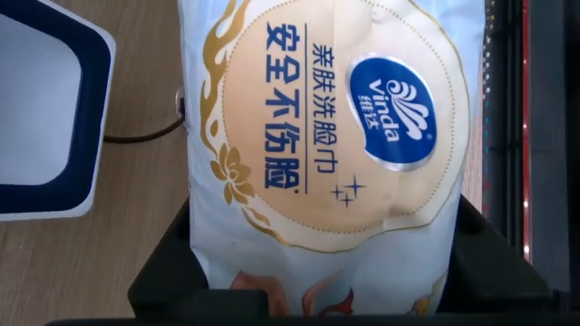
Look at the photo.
pixel (x=175, y=111) z-depth:
0.28 metres
pixel (x=114, y=188) depth:
0.22 metres
the worktop at (x=136, y=72) depth value:
0.23 metres
viewer distance to pixel (x=170, y=101):
0.27 metres
